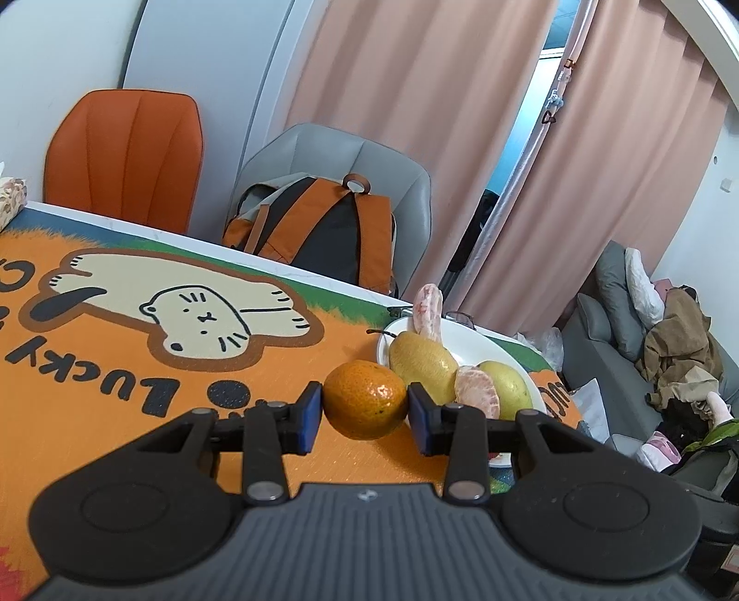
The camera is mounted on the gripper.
the orange mandarin seen at <364, 399> observed depth (mm):
130
estimated depth of the orange chair seen at <124, 157> (mm):
724
farther of the orange cat-print mat seen at <138, 333> and the white plate seen at <467, 345>:
white plate
